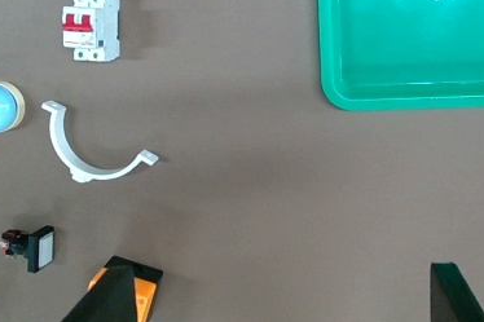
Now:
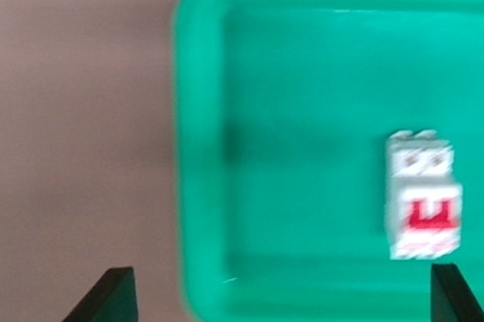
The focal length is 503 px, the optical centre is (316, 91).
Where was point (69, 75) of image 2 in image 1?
out of view
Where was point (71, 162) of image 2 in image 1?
[244, 9]
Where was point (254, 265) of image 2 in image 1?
[361, 73]
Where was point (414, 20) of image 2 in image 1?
out of view
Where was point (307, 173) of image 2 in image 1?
[393, 6]
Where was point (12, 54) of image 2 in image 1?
out of view
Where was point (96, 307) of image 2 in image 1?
on the gripper
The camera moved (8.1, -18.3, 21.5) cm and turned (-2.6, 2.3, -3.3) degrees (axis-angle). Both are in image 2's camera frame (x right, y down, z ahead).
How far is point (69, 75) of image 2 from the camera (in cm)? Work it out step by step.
Same point in image 1: out of view, so can't triangulate
Depth by eye ≈ 36.0 cm
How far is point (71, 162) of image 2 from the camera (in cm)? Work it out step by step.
Same point in image 1: (244, 9)
Lens distortion: small
Without the rotation = (244, 9) rotated by (2.6, -2.3, 3.3) degrees = (228, -20)
Shift in y = -20 - 162 = -182 px
Pixels from centre = -20 - 91 = -111 px
Depth = (focal length × move down - pixels from centre × move ahead) / shift = (503 × (-18.3) - (-111) × 21.5) / (-182) = (-9204.9 - (-2386.5)) / (-182) = -6818.4 / (-182) = 37.5 cm
